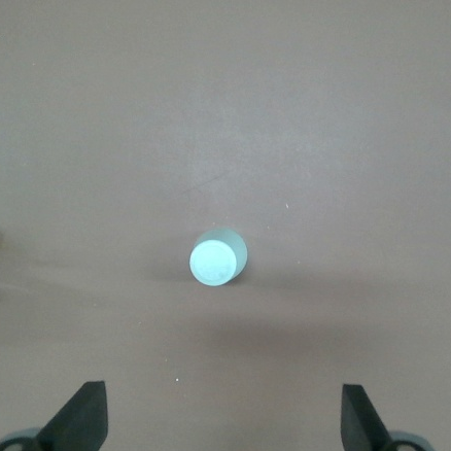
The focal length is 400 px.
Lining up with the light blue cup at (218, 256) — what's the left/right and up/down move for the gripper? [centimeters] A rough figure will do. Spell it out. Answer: Left by three centimetres, up by one centimetre.
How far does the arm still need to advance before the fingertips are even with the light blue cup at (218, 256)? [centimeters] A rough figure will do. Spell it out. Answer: Thirty-two centimetres.
